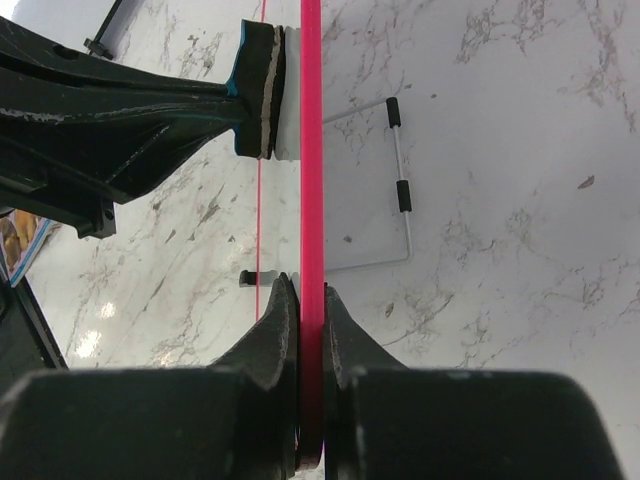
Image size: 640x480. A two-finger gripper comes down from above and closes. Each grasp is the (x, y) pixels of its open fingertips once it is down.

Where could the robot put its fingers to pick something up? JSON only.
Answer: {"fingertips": [[252, 301], [258, 262]]}

